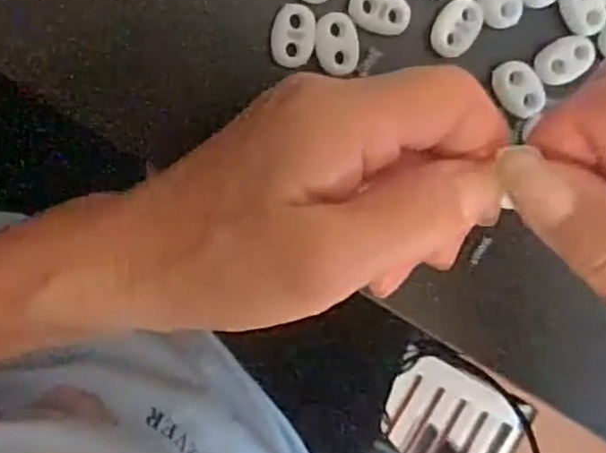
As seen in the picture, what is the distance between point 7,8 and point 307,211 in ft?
0.418

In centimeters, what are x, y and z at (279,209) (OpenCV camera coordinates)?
(-0.7, -0.5, 17.9)

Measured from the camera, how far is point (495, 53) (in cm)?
26.2

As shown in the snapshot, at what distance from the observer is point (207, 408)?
328 millimetres

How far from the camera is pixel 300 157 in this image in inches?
7.06

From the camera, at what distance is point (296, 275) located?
0.600 feet

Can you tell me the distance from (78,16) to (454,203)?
0.460ft

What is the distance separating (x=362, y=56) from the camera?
247mm

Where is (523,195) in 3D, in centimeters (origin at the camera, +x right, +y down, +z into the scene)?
(5.7, -1.0, 19.5)

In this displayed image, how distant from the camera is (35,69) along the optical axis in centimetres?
22.0

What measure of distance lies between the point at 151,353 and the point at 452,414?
22.19 inches

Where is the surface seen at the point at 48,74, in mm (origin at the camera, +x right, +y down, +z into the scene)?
(-90, -53, 222)

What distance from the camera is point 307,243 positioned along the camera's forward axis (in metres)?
0.181

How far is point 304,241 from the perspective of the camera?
0.594ft

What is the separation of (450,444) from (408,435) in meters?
0.045

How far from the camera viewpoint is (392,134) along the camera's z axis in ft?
0.614
